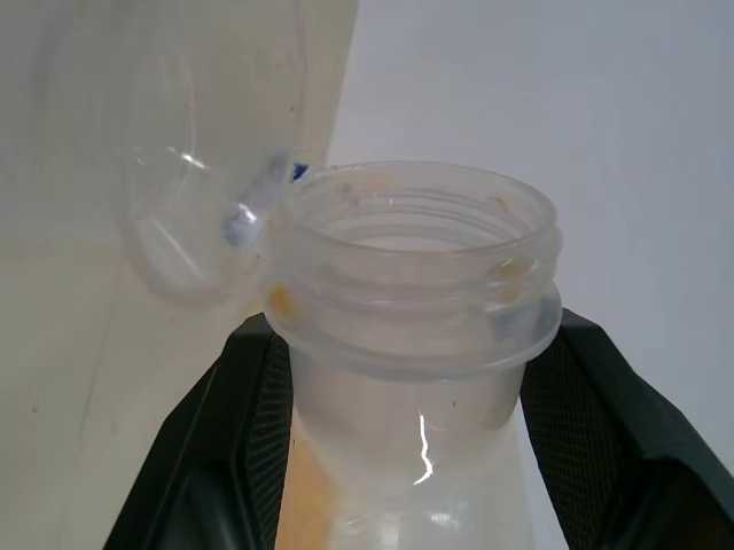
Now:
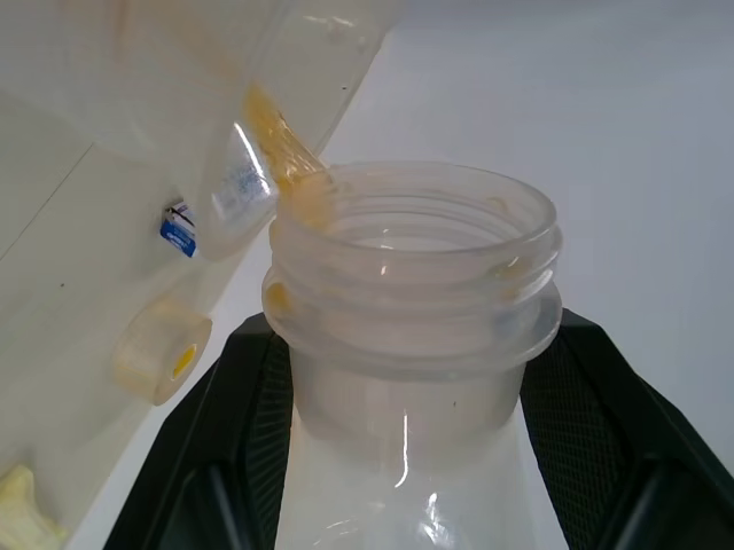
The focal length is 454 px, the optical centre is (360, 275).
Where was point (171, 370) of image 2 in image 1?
hidden
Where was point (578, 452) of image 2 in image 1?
on the gripper
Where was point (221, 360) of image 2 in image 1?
on the gripper
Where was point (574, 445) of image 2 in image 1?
on the gripper
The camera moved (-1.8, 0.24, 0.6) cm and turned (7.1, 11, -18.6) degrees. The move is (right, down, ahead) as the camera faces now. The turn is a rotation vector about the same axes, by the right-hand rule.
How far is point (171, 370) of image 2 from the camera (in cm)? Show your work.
Match in image 1: hidden, so can't triangulate
Depth ≈ 43.4 cm
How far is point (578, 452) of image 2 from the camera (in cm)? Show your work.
Match in image 1: it moves with the camera, so can't triangulate
Depth ≈ 6.9 cm
